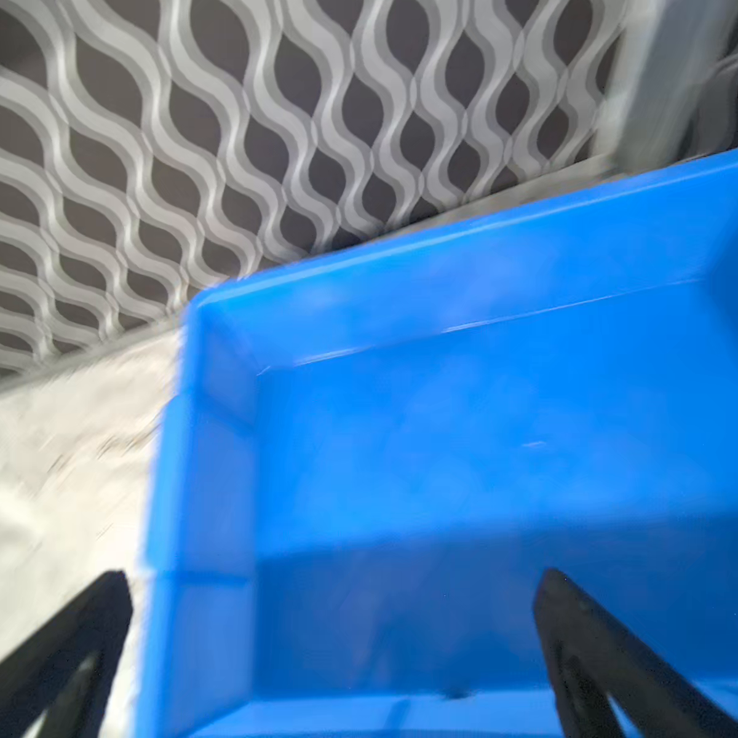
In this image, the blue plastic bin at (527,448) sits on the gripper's right.
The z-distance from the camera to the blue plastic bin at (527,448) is 27.5 centimeters.
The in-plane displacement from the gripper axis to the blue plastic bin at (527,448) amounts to 13.3 centimeters right and 8.6 centimeters down.
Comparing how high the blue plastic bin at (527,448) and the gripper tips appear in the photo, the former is higher.
